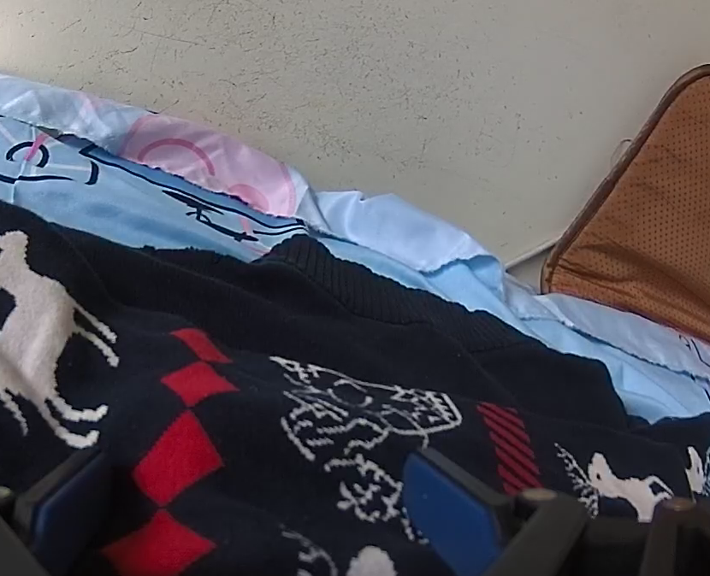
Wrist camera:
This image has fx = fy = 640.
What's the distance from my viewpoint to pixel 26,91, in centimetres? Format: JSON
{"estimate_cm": 32.9}
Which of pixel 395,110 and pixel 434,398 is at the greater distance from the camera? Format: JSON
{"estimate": "pixel 395,110"}
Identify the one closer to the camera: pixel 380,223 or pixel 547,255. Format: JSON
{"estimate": "pixel 380,223"}
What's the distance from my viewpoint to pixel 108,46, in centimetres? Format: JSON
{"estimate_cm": 35.7}
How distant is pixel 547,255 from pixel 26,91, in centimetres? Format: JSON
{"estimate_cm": 40.2}
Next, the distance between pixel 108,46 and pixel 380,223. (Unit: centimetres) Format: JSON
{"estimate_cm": 20.3}
